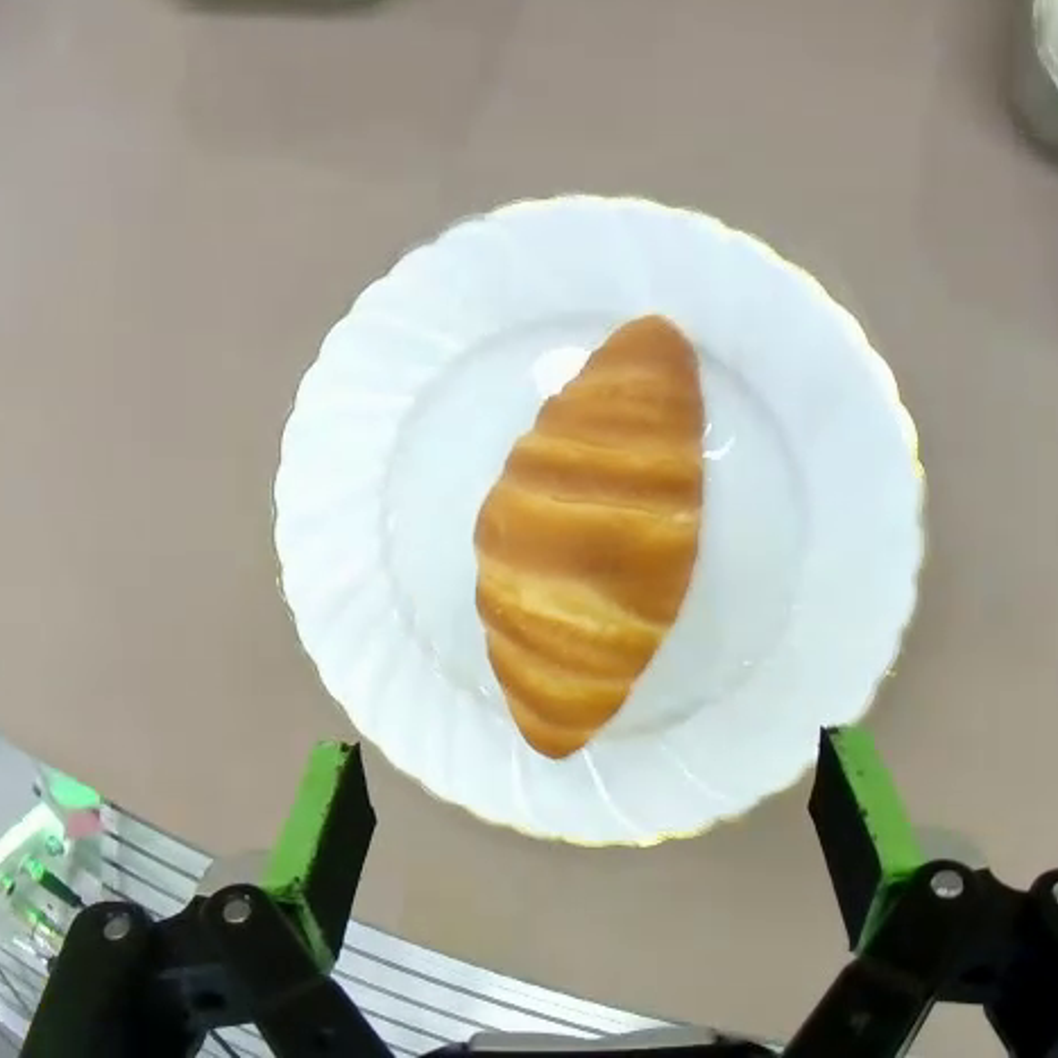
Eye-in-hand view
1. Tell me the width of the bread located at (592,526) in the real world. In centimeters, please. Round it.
7 cm
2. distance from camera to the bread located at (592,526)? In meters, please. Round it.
0.24 m
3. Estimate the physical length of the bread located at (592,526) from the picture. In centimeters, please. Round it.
12 cm
